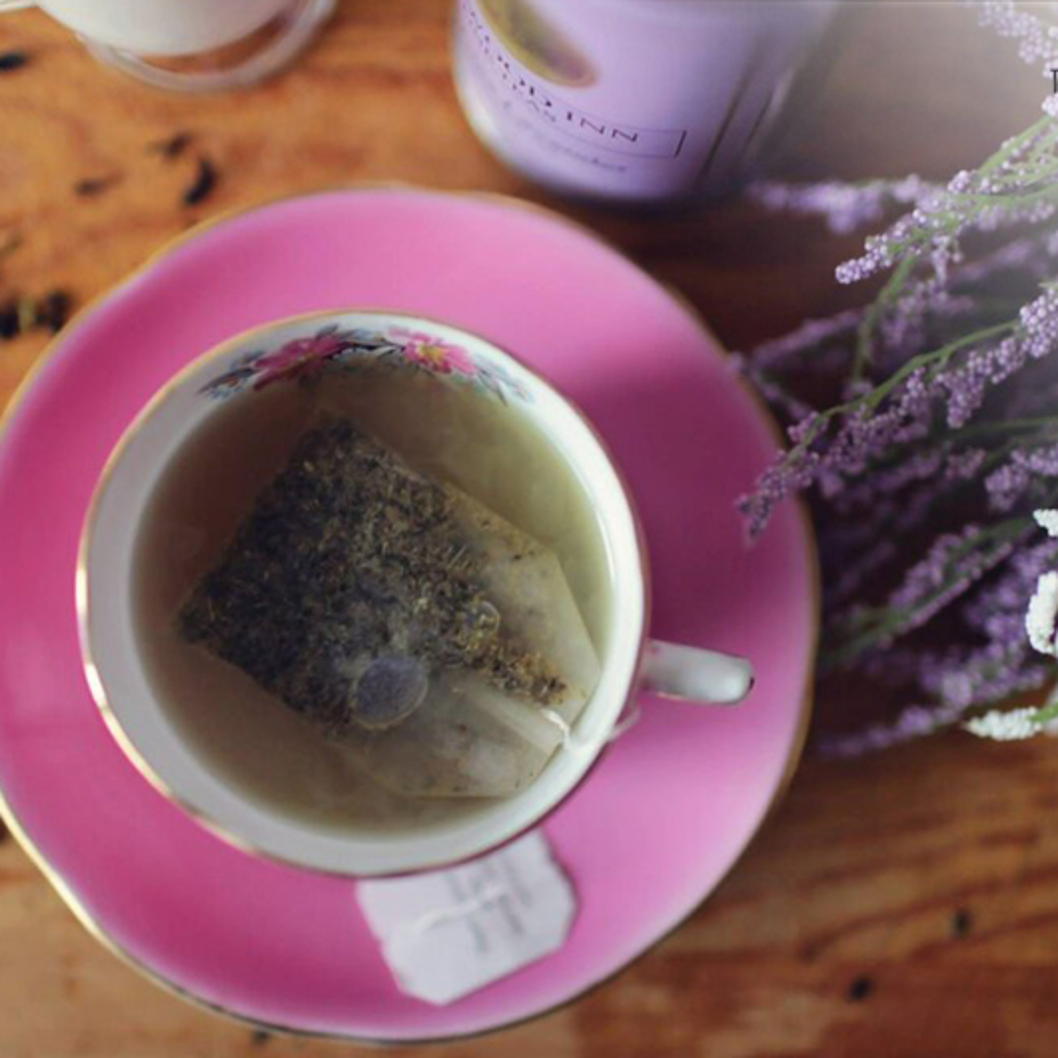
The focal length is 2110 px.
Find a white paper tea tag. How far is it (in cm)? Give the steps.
Pixel: (470, 919)
Edges: (382, 947), (571, 889)
Size in the image = sqrt((571 - 382)^2 + (947 - 889)^2) = 198 px
Real size: about 3.3 cm
Depth = focal length * real size / size in the image = 2110 * 3.3 / 198 = 35.2 cm
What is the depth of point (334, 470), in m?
0.34
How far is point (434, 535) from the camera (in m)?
0.34
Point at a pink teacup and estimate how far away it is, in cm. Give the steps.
Pixel: (454, 370)
Edges: (82, 531), (747, 681)
Size in the image = sqrt((747 - 82)^2 + (681 - 531)^2) = 682 px
Real size: about 10.3 cm
Depth = focal length * real size / size in the image = 2110 * 10.3 / 682 = 31.9 cm
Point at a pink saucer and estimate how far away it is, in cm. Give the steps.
Pixel: (635, 783)
Edges: (12, 825), (749, 400)
Size in the image = sqrt((749 - 12)^2 + (825 - 400)^2) = 851 px
Real size: about 13.9 cm
Depth = focal length * real size / size in the image = 2110 * 13.9 / 851 = 34.5 cm
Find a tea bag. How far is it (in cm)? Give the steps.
Pixel: (400, 619)
Edges: (248, 516), (563, 735)
Size in the image = sqrt((563 - 248)^2 + (735 - 516)^2) = 384 px
Real size: about 6.2 cm
Depth = focal length * real size / size in the image = 2110 * 6.2 / 384 = 34.1 cm
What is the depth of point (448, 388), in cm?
33.7
